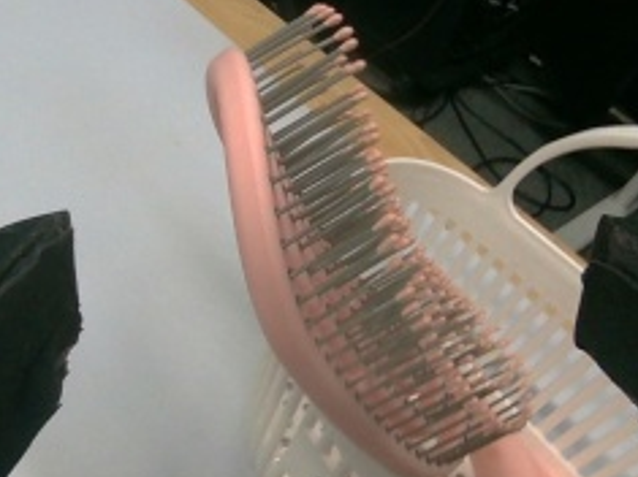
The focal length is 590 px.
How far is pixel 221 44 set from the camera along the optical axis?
437 millimetres

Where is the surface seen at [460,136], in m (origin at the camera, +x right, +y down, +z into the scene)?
(0.397, -0.292, 1.708)

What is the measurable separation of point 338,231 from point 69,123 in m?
0.28

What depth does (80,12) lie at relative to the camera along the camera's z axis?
0.41 metres

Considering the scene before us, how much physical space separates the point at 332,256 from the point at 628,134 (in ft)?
0.44

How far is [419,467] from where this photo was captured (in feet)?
0.41

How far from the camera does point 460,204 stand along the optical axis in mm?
234

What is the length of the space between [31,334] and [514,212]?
0.610 ft

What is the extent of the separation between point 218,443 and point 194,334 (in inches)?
1.98

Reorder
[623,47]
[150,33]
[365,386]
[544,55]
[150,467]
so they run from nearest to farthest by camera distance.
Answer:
[365,386] < [150,467] < [150,33] < [623,47] < [544,55]

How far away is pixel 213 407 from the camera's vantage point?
0.24 m

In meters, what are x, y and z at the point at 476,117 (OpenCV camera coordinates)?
(0.467, -0.364, 1.800)

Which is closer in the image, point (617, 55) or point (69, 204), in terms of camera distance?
point (69, 204)

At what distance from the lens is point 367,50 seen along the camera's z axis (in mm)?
1649

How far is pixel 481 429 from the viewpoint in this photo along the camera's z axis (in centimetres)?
12.5

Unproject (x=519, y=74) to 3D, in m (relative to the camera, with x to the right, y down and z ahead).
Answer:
(0.659, -0.545, 1.986)

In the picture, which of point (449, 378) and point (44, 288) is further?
point (449, 378)

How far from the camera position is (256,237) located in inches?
3.43

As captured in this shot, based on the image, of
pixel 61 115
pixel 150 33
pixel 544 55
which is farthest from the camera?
pixel 544 55

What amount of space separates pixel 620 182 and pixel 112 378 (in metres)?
1.83

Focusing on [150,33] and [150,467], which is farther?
[150,33]

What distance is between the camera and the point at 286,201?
0.09 m
